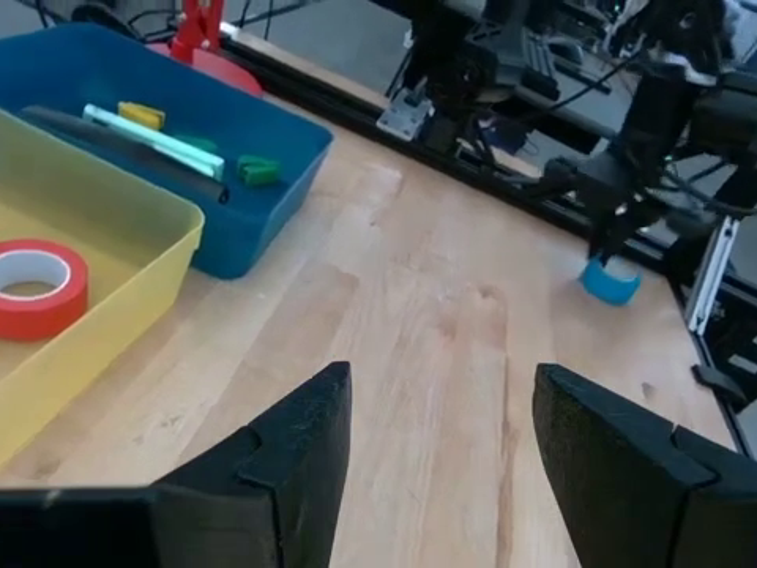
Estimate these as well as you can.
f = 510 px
[request] Pushing the orange tape roll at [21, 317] from its left side in the image, would it travel toward the middle or the edge of the photo?
[reply] The middle.
[request] After mirroring the image left-to-right, on which side of the gripper, left or right, would the orange tape roll sit?
[reply] Right.
